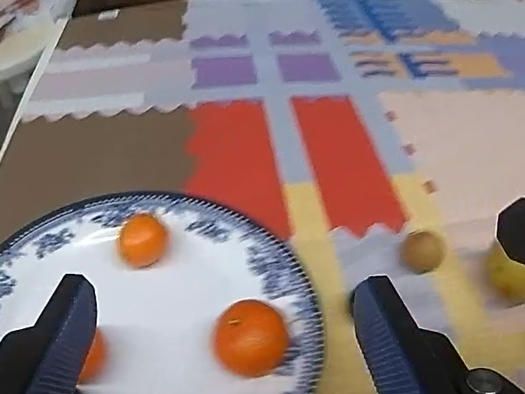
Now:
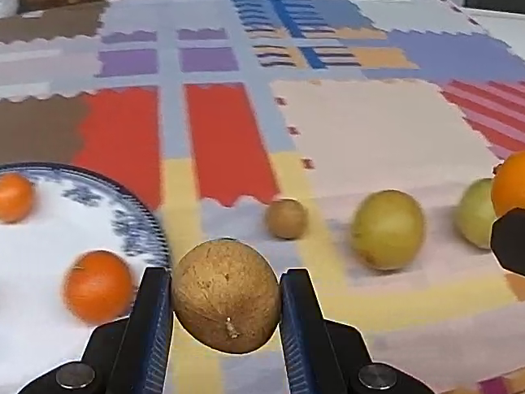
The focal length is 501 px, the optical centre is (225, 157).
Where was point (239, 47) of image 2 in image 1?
[336, 54]
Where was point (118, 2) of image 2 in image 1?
[197, 1]
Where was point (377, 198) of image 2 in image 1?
hidden
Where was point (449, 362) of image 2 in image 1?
out of view
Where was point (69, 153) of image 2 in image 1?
[181, 177]
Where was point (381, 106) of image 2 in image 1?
[486, 120]
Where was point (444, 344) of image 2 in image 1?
out of view
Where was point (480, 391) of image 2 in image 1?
out of view
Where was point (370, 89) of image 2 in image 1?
[473, 102]
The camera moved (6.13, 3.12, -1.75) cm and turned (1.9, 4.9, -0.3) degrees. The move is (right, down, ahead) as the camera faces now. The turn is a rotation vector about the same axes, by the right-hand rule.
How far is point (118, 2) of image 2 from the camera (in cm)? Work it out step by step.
In image 1: (197, 1)
Lens distortion: too large to triangulate
Depth by eye ≈ 70.1 cm
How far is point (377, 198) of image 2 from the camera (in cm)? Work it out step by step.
In image 1: hidden, so can't triangulate
Depth by eye ≈ 30.0 cm
